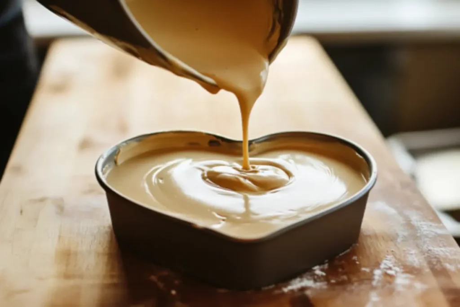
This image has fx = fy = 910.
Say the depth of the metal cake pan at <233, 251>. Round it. about 25 inches
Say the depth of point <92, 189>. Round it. about 31 inches
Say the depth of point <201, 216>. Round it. about 27 inches
